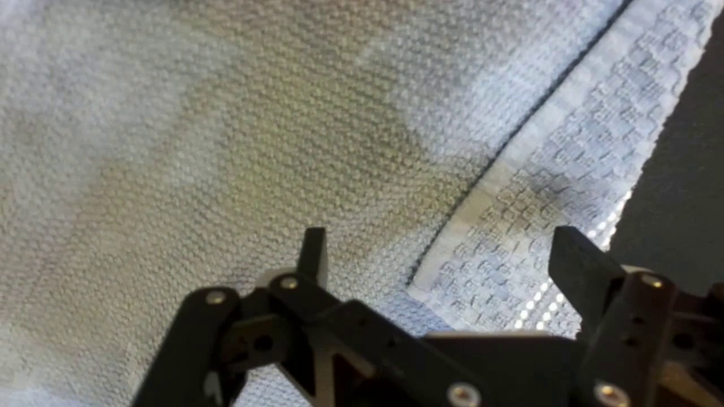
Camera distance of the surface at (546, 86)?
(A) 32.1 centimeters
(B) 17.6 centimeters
B

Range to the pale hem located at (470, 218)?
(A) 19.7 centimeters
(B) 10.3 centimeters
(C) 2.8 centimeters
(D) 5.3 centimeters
A

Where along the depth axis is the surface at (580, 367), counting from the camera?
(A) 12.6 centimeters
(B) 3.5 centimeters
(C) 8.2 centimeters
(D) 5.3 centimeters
C

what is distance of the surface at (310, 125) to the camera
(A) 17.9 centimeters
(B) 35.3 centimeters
A

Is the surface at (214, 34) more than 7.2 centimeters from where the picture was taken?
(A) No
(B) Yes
B

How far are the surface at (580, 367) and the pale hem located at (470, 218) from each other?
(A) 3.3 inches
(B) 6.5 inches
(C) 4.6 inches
C

